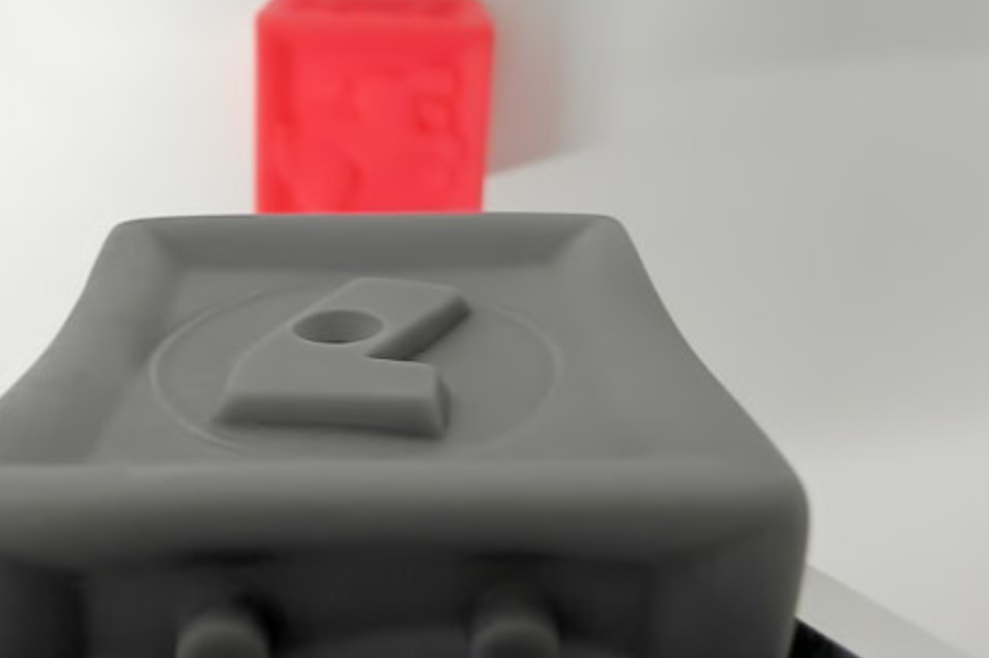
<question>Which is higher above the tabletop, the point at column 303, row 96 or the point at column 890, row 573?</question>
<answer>the point at column 303, row 96</answer>
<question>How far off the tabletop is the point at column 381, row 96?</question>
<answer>5 centimeters</answer>
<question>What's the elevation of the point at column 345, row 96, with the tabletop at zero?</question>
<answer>5 centimeters</answer>
